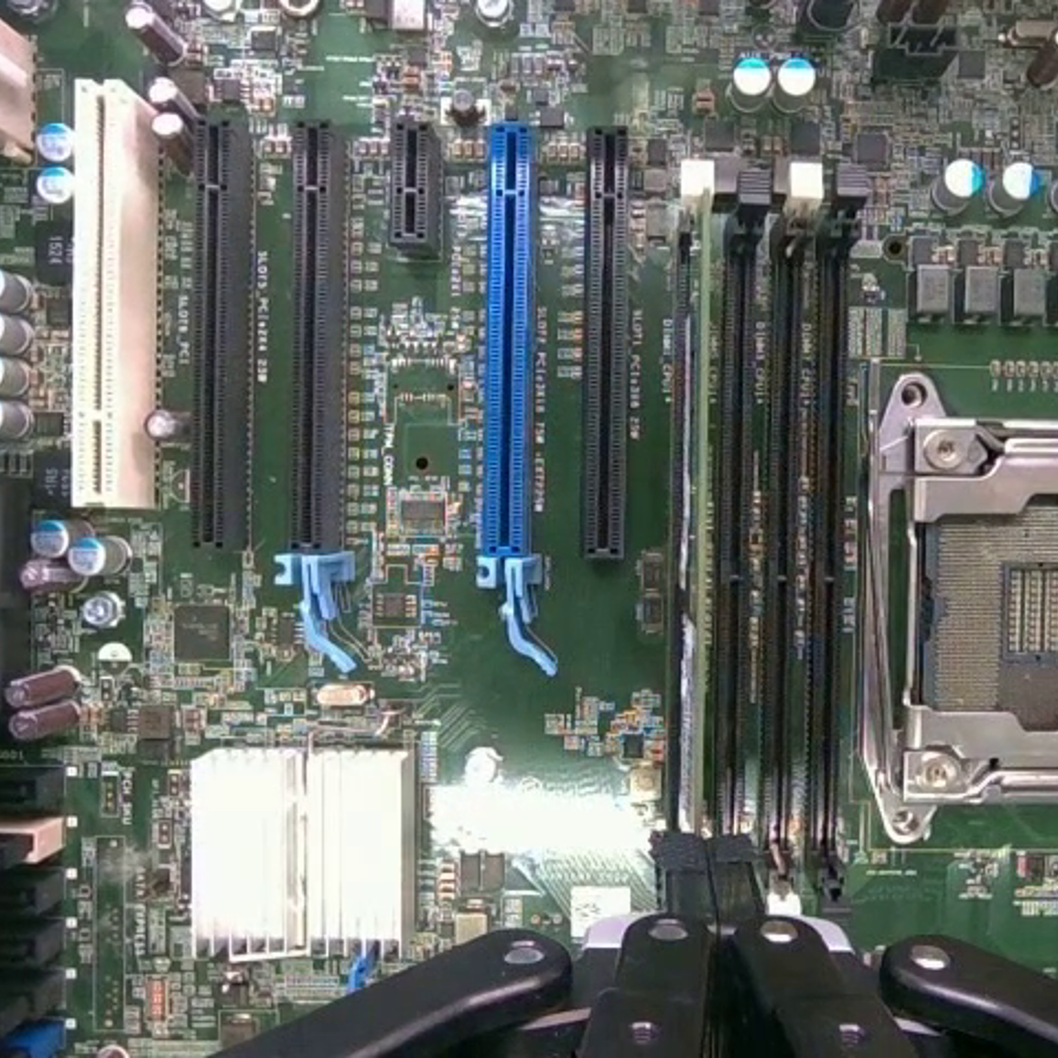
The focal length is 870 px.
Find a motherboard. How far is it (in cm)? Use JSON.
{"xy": [547, 439], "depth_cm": 19.1}
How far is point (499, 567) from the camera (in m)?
0.182
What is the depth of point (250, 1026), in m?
0.191
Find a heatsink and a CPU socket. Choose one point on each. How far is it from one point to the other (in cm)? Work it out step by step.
Heatsink: pixel (303, 836), depth ≈ 18.3 cm
CPU socket: pixel (1043, 640), depth ≈ 19.2 cm
Offset across the image ≈ 16.6 cm
Depth offset = 19.2 − 18.3 = 0.9 cm
Total distance = √(offset across the image² + depth offset²) = √(16.6² + 0.9²) = 16.6 cm
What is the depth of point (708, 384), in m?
0.190
